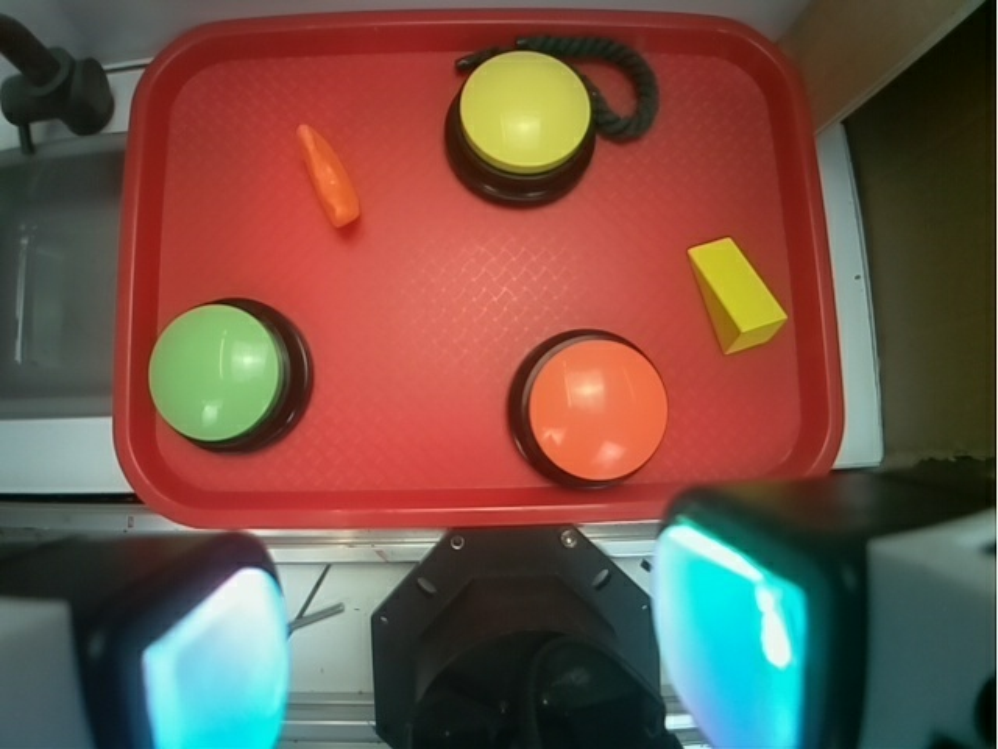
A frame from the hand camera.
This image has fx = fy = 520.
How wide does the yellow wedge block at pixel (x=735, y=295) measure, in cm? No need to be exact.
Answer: roughly 4 centimeters
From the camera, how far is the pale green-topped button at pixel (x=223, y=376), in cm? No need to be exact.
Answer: roughly 26 centimeters
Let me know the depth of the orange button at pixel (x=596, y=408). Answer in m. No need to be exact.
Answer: roughly 0.26 meters
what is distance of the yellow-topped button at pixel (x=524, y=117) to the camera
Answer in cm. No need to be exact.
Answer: roughly 29 centimeters
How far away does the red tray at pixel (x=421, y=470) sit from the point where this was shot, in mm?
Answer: roughly 301 millimeters
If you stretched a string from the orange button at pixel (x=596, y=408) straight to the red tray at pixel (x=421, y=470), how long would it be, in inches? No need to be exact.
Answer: roughly 4 inches
